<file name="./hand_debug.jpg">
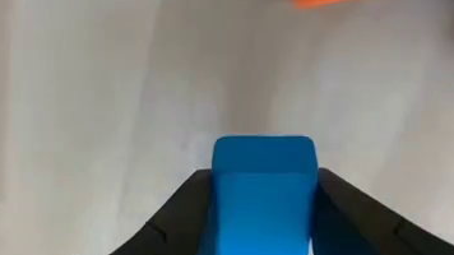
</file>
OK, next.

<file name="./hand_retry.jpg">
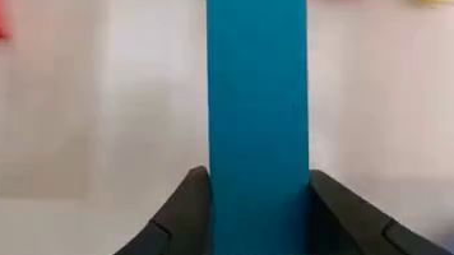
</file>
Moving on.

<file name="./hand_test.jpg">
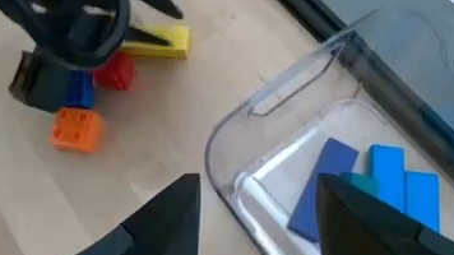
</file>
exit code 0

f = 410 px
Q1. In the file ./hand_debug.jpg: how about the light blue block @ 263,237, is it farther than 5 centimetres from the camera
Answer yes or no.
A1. Yes.

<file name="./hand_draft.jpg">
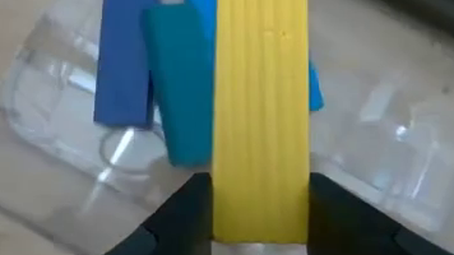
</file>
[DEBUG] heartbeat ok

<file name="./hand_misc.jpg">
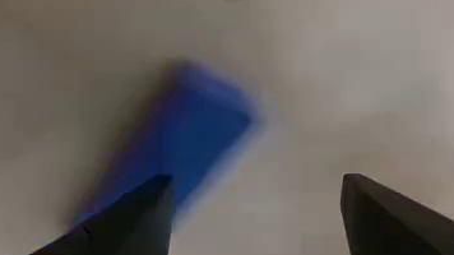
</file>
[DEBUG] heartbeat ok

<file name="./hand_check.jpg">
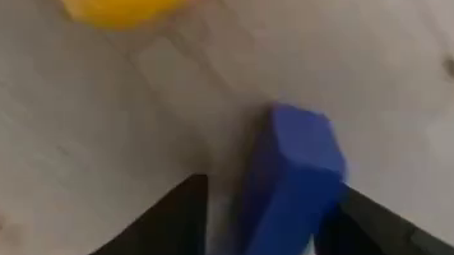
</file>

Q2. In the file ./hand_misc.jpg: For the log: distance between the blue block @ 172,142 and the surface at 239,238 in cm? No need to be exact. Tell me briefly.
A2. They're about 6 centimetres apart.

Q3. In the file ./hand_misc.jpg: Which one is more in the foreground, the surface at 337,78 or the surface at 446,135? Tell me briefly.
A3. the surface at 337,78

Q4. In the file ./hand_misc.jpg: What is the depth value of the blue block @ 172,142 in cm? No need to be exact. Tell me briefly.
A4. About 12 centimetres from the camera.

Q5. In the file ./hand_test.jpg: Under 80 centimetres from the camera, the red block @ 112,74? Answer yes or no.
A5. Yes.

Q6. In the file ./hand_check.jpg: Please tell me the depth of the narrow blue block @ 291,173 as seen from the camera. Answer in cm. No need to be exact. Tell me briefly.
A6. It's 8 centimetres away.

